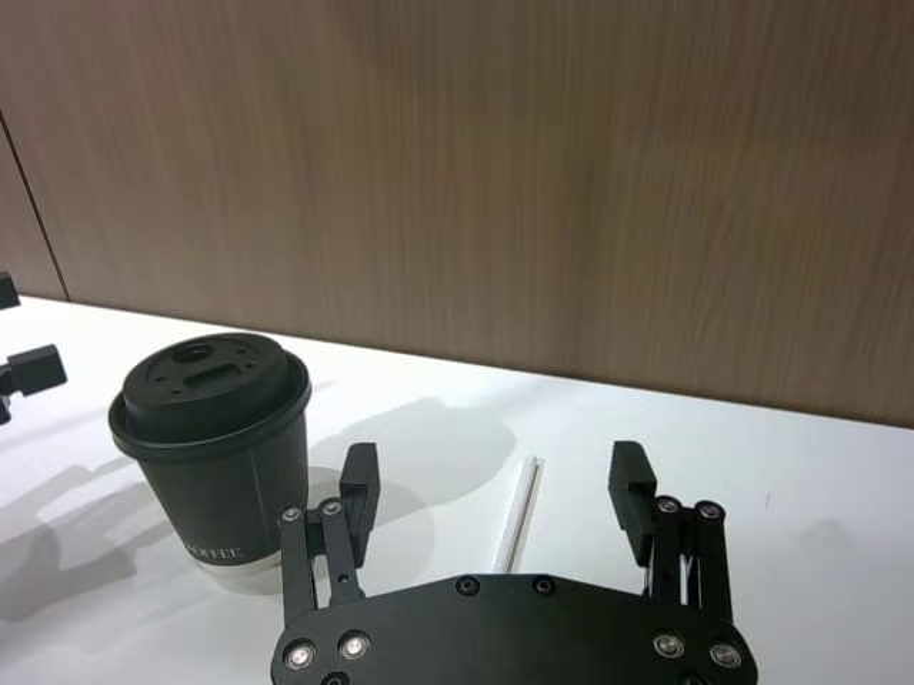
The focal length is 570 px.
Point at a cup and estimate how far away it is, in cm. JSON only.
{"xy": [207, 413], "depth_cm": 23.9}
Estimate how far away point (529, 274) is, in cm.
43.0
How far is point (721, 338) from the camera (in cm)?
39.9
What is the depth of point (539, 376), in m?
0.456
